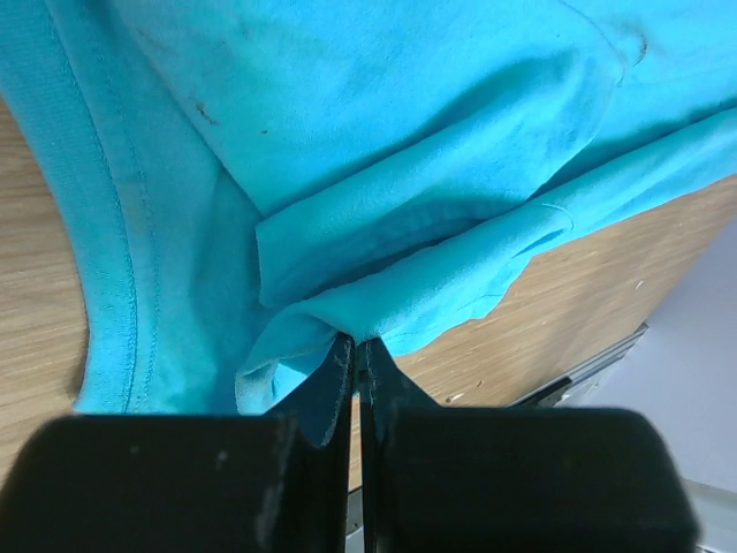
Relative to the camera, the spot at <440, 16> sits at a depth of one hundred thirty-two millimetres.
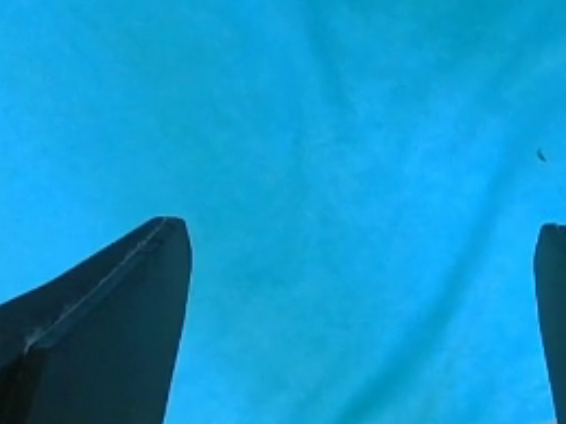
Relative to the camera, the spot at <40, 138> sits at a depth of two hundred seventy-three millimetres.
